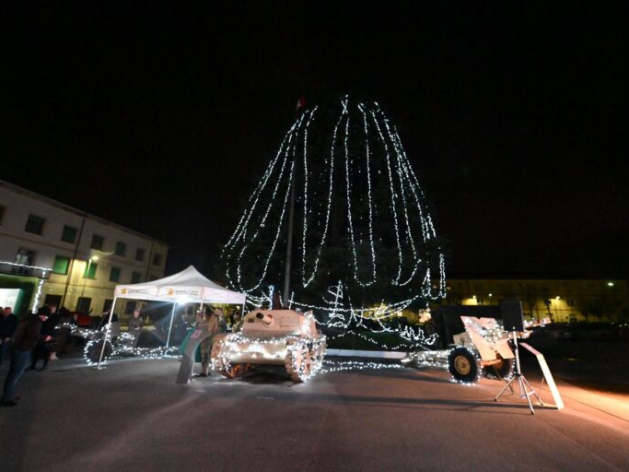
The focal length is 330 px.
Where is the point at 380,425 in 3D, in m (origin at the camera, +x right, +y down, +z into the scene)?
(1.04, 2.95, 5.05)

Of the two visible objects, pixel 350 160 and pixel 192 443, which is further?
pixel 350 160

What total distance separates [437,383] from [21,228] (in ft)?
95.1

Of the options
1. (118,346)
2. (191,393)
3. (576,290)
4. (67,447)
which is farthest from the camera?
(576,290)

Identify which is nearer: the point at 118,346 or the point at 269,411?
the point at 269,411

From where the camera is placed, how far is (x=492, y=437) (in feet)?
15.2

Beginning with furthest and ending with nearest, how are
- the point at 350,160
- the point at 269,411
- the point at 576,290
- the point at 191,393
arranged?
the point at 576,290, the point at 350,160, the point at 191,393, the point at 269,411

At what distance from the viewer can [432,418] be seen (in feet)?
18.2

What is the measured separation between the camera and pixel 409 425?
508 centimetres

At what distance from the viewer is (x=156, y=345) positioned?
14506mm

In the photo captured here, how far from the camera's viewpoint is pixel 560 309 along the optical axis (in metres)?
69.7

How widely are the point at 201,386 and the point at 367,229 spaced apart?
1405cm

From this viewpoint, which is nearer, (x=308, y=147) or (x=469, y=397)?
(x=469, y=397)

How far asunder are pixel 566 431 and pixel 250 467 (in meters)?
4.82

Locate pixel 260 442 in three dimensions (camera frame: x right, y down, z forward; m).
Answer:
(-0.70, 2.68, 4.26)

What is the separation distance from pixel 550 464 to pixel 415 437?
1.56 meters

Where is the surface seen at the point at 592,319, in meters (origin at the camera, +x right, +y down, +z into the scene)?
(56.66, 16.95, 64.86)

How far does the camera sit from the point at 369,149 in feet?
67.0

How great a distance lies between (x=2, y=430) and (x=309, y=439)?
4036mm

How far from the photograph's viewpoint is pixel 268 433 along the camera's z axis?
180 inches

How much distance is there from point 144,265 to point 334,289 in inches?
997

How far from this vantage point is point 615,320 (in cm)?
6007

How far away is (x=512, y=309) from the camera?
6674mm
